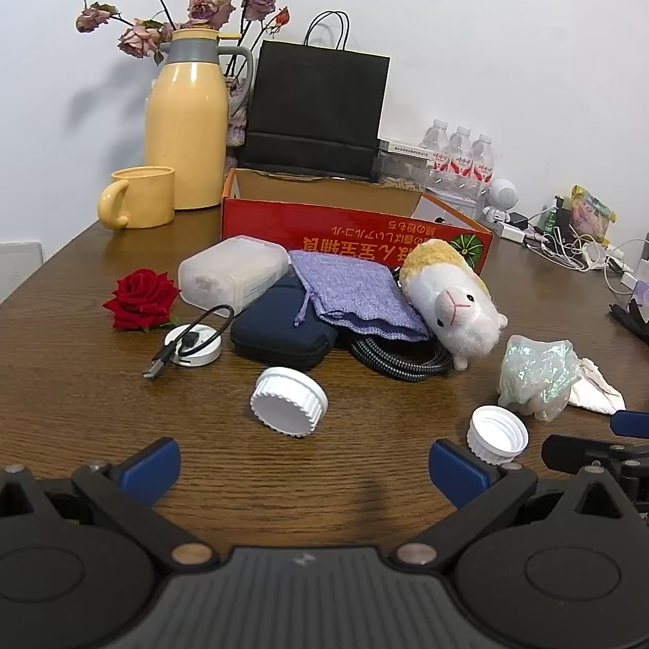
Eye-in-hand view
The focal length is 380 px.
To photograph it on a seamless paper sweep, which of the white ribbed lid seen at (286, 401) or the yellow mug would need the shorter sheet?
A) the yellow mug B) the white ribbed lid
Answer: B
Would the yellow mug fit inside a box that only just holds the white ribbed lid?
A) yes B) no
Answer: B
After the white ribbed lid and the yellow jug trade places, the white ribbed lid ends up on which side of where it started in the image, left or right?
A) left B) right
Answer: A
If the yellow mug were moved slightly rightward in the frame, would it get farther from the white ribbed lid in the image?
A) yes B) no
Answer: B
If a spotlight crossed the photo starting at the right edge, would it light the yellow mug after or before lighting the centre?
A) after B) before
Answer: A
